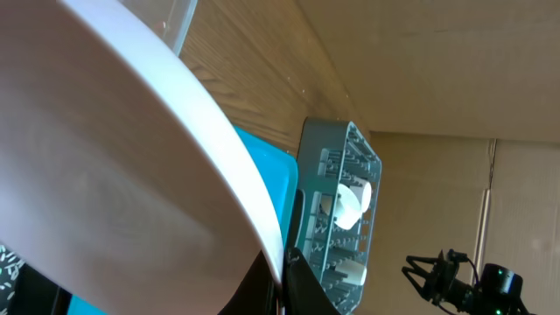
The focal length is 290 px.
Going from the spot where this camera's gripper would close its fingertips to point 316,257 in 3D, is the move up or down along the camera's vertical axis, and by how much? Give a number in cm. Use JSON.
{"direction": "down", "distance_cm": 17.2}

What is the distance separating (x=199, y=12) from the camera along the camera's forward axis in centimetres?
35.3

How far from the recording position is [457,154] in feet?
3.558

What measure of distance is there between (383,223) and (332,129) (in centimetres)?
67.6

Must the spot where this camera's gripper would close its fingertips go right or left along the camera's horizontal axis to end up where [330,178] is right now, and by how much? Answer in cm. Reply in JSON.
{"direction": "right", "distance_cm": 10.6}

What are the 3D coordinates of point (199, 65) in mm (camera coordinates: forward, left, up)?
(362, 104, 119)

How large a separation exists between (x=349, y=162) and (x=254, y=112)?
1.369 ft

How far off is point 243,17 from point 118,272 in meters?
0.390

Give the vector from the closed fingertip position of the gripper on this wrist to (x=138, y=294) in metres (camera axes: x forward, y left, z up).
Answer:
(0.054, 0.074, -0.038)

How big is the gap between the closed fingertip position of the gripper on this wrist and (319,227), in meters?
0.522

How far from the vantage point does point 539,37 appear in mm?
526

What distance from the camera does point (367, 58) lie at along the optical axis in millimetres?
711

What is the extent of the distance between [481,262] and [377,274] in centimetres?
35.5

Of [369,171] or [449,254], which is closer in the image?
[449,254]

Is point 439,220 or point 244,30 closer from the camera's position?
point 244,30

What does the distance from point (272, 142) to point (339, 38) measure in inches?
12.44

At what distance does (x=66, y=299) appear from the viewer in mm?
243

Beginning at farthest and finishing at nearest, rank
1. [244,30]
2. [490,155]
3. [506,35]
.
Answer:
[490,155], [506,35], [244,30]

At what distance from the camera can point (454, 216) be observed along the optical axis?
40.81 inches

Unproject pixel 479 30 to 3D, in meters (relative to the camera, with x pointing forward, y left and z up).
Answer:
(0.542, -0.382, 0.247)

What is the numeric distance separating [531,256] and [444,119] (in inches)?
20.32

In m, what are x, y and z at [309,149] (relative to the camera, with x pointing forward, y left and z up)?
(0.638, -0.064, 0.021)

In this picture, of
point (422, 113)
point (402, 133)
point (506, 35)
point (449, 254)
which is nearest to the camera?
point (506, 35)

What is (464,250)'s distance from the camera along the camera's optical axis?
997mm

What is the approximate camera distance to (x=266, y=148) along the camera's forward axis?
1.654ft

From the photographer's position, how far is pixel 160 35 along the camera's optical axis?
0.309 meters

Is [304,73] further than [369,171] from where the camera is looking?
No
